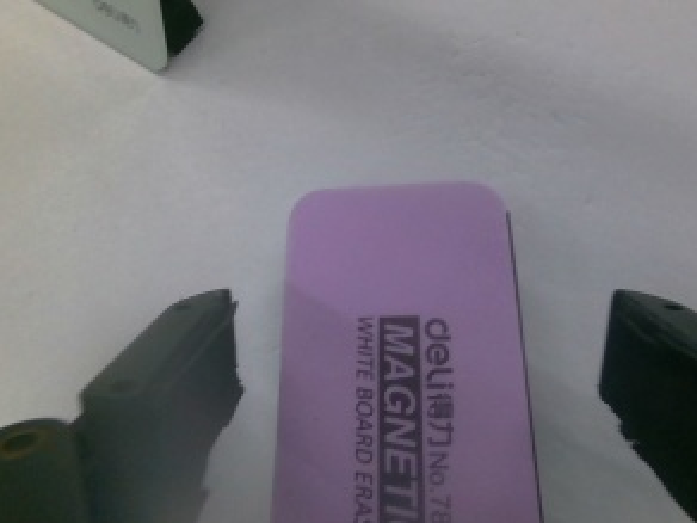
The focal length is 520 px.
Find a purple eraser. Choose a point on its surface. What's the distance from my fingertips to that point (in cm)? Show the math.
Where the fingertips would meet: pixel (412, 316), depth ≈ 11.2 cm
Purple eraser: pixel (404, 481), depth ≈ 9.9 cm
Forward = object depth − fingertip depth = 9.9 − 11.2 = -1.3 cm
Right of the fingertips ≈ -0.3 cm
Down from the fingertips ≈ 3.1 cm
Total distance = √(forward² + right² + down²) = √((-1.3)² + (-0.3)² + 3.1²) = 3.4 cm
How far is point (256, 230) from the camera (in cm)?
15.2
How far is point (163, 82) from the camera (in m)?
0.174
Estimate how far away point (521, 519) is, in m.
0.095
